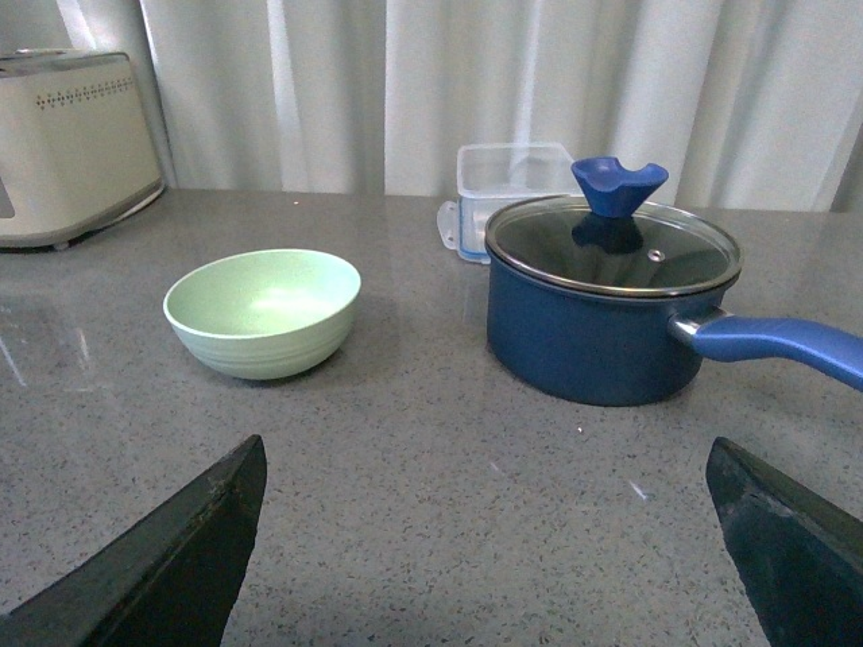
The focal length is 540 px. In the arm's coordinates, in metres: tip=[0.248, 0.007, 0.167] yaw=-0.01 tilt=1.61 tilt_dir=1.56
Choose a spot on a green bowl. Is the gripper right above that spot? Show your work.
Green bowl: at (262, 316)
Where the gripper would land: below the image
Offset right in the image ≈ -0.147 m
Offset up in the image ≈ 0.306 m
Image right, in the arm's axes = (cos(yaw), sin(yaw)) = (cos(-0.01), sin(-0.01)) = (1.000, -0.010)
Image up, in the arm's axes = (-sin(yaw), cos(yaw)) = (0.010, 1.000)
Move = offset right * image right + offset up * image up = -0.147 * (1.000, -0.010) + 0.306 * (0.010, 1.000) = (-0.144, 0.307) m
New position = tip + move = (0.248, 0.007) + (-0.144, 0.307) = (0.104, 0.314) m
Length of the move = sqrt((-0.144)^2 + 0.307^2) = 0.339 m
Lined up (within 0.02 m)? 0.339 >= 0.02, so no
